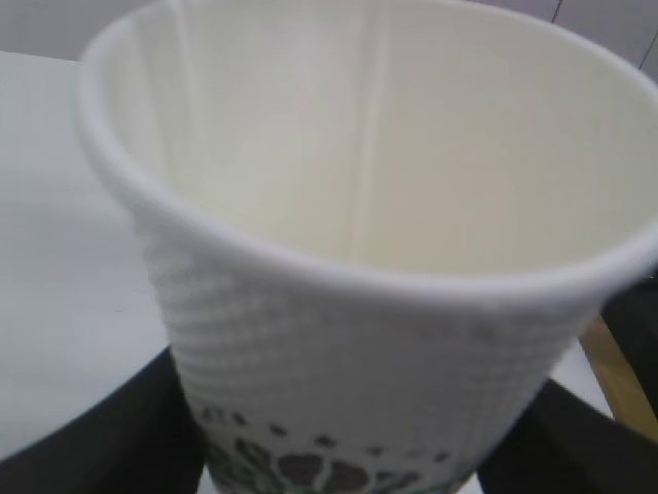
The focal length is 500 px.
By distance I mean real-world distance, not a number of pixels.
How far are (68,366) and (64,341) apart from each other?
0.046ft

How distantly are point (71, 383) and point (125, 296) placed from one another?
49mm

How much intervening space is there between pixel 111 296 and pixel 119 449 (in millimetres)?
193

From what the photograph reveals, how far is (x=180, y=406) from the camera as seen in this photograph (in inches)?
3.15

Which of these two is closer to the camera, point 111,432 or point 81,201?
point 111,432

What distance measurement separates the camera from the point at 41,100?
354 millimetres

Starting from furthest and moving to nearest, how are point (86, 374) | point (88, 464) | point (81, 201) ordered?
1. point (81, 201)
2. point (86, 374)
3. point (88, 464)

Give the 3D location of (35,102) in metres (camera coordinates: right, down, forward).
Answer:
(-0.205, -0.090, 0.351)

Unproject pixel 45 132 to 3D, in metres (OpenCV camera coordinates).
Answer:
(-0.184, -0.065, 0.327)

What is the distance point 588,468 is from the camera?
0.062m

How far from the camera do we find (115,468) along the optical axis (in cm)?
6.2

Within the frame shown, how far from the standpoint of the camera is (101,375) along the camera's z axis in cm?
20.9

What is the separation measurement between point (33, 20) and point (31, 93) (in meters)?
0.124

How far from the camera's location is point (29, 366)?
20.5 cm

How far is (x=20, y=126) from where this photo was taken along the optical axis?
0.326m

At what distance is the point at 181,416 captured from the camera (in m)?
0.080

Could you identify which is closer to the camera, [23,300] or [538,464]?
[538,464]

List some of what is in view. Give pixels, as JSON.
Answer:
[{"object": "paper cup", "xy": [370, 257]}]
